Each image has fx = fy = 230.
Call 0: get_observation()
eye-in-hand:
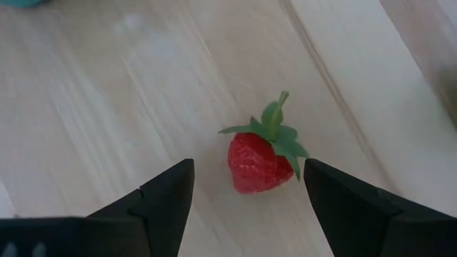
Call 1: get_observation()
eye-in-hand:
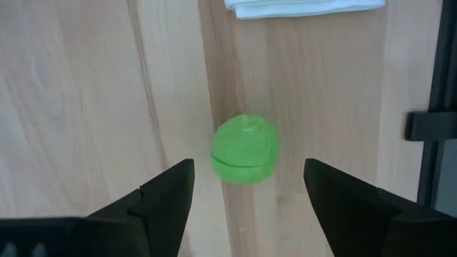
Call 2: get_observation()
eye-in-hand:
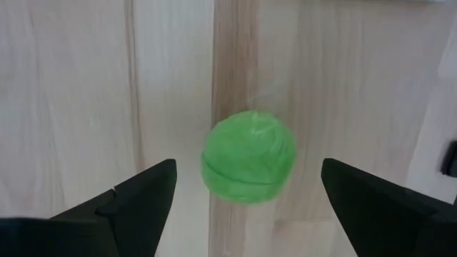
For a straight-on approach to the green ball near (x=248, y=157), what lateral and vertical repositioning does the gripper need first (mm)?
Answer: left 2, up 8
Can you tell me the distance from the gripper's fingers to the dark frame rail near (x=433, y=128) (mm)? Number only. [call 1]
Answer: 174
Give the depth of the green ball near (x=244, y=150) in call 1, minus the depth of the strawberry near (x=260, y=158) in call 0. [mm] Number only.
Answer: 50
